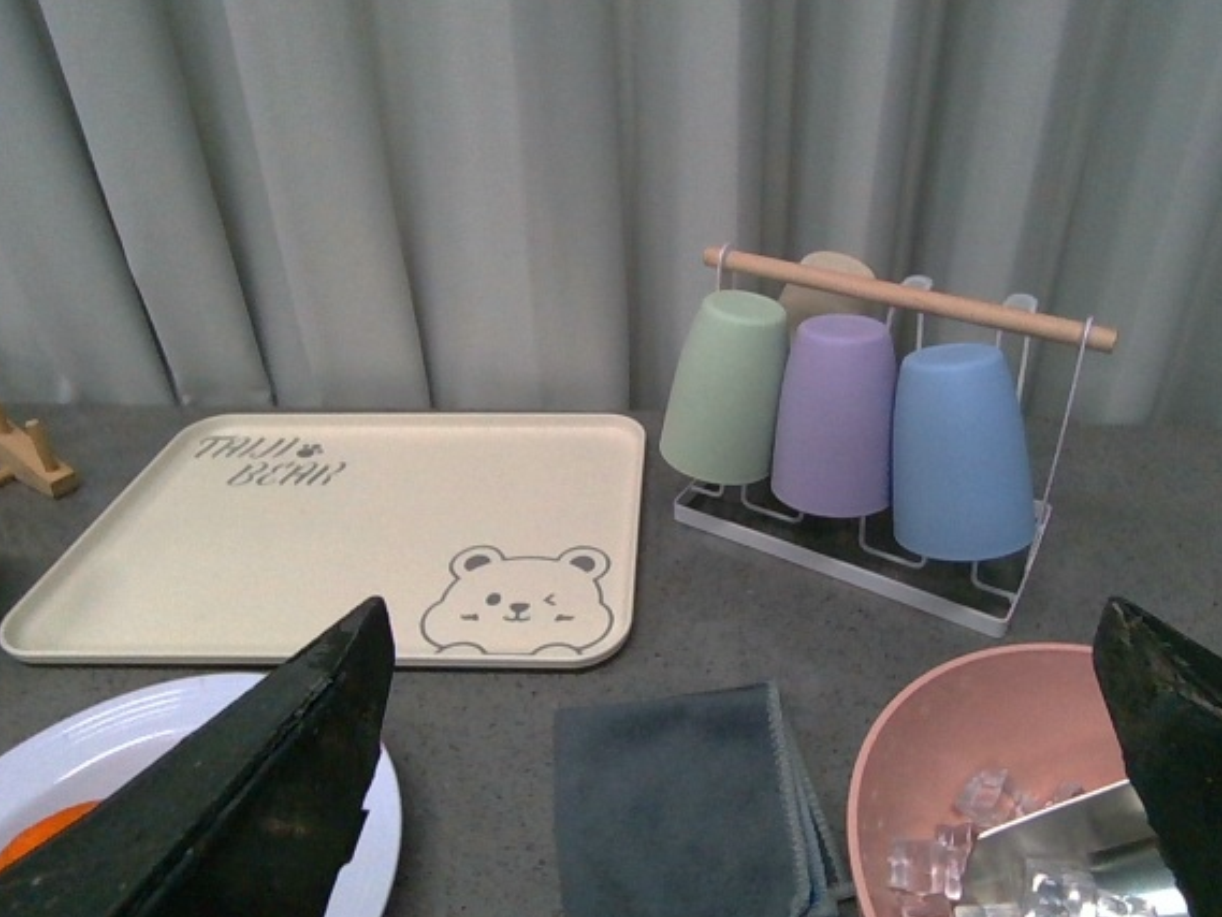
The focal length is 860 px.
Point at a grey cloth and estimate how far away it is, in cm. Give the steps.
Location: (690, 825)
Edges: (556, 834), (814, 801)
Span in pixels = sqrt((814 - 556)^2 + (834 - 801)^2) = 260 px
Real span ≈ 12.1 cm
Depth = focal length * real span / span in pixels = 860 * 12.1 / 260 = 40.0 cm
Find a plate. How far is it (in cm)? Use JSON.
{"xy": [99, 748], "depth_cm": 41.4}
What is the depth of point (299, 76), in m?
0.60
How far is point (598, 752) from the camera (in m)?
0.43
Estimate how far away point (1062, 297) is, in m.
0.72
